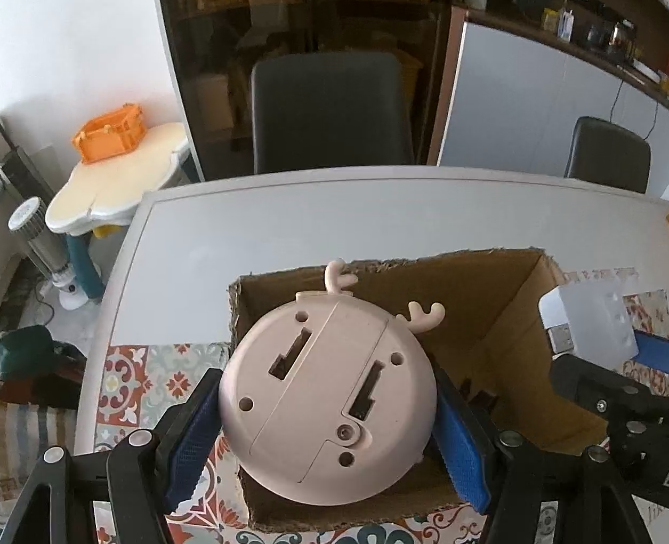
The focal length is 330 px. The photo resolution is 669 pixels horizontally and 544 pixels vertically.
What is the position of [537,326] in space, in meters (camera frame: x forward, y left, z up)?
(0.234, -0.170, -0.043)

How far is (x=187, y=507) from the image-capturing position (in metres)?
0.224

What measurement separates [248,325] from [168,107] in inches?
54.62

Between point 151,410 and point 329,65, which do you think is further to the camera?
point 329,65

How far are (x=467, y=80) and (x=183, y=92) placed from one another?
872mm

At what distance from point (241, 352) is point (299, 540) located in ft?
0.783

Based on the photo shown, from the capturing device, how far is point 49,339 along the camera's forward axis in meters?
0.311

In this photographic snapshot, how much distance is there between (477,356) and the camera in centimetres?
31.2

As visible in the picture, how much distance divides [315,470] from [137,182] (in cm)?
114.0

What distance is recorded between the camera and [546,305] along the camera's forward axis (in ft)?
0.422

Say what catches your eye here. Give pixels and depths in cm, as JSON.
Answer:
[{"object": "open cardboard box", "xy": [505, 300], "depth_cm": 26.5}]

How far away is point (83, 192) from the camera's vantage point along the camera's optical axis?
0.934 m

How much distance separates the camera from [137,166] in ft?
3.287

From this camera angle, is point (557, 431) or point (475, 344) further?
point (475, 344)

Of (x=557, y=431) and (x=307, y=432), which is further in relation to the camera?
(x=557, y=431)

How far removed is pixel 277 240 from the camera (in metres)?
0.428

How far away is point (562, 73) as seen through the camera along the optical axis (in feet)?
2.375

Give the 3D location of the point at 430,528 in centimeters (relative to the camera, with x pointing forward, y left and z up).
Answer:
(21.9, -9.0, -22.9)
